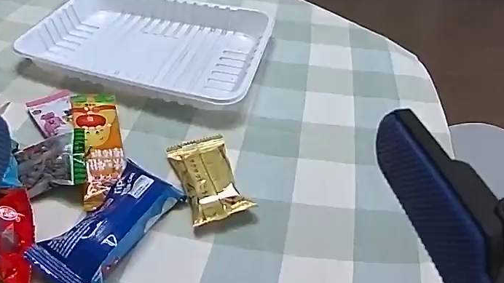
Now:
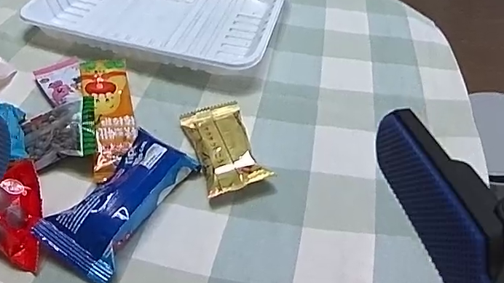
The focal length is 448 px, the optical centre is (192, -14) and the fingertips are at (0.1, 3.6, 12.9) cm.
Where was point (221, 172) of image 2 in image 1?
[205, 203]
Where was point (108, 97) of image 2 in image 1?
[98, 130]
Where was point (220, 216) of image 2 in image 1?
[204, 244]
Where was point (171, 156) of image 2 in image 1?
[158, 186]
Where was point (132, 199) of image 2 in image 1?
[120, 227]
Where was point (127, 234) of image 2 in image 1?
[116, 260]
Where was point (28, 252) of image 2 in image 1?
[21, 275]
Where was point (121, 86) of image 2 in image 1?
[110, 120]
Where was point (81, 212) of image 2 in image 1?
[71, 238]
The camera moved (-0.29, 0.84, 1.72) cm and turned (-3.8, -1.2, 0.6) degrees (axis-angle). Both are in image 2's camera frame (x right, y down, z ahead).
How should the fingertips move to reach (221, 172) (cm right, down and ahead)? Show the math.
Same point in image 1: (205, 203)
Lens distortion: too large to triangulate
Depth ≈ 30.3 cm
Right of the camera ≈ 2.1 cm
Down from the camera ≈ 13.5 cm
From the fingertips = (right, down, depth) − fingertips = (2.1, 13.5, 30.3) − (0.1, 3.6, 12.9) = (2.0, 9.9, 17.4) cm
Between the fingers? no
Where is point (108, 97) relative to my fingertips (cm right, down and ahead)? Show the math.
Same point in image 1: (98, 130)
Lens distortion: small
Without the rotation = (98, 130) rotated by (3.8, 1.2, -0.6) degrees = (111, 98)
Shift in x = 111 − 108 = 3 px, too small to triangulate
Depth ≈ 36.9 cm
Right of the camera ≈ -7.1 cm
Down from the camera ≈ 9.5 cm
From the fingertips = (right, down, depth) − fingertips = (-7.1, 9.5, 36.9) − (0.1, 3.6, 12.9) = (-7.2, 5.9, 24.0) cm
Between the fingers? no
